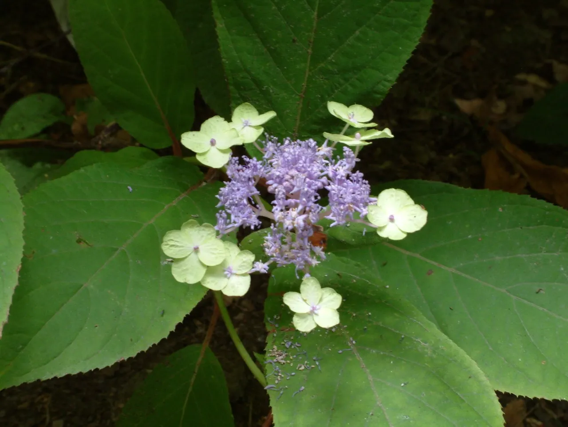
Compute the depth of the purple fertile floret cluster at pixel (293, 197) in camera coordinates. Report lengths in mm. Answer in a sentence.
The estimated depth of the purple fertile floret cluster at pixel (293, 197) from the camera is 283 millimetres.
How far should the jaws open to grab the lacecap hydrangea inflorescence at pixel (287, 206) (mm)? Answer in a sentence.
The width of the lacecap hydrangea inflorescence at pixel (287, 206) is 99 millimetres.
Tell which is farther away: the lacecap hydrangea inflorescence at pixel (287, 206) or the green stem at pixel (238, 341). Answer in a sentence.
Depth comparison of the lacecap hydrangea inflorescence at pixel (287, 206) and the green stem at pixel (238, 341): the farther is the green stem.
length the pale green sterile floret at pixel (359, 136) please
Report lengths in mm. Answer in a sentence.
The span of the pale green sterile floret at pixel (359, 136) along its longest direction is 27 millimetres.
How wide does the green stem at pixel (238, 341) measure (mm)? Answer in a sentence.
The real width of the green stem at pixel (238, 341) is roughly 3 millimetres.
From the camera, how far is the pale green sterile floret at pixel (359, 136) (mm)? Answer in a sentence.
The pale green sterile floret at pixel (359, 136) appears at a camera distance of 285 millimetres.
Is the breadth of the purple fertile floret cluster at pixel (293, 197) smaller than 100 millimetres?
Yes
